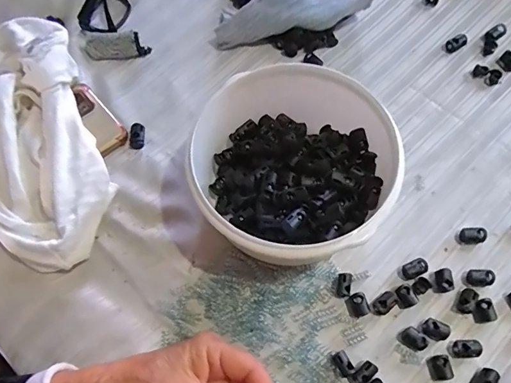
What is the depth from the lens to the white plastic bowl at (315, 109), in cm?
35.0
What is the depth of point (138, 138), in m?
0.403
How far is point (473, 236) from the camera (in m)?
0.363
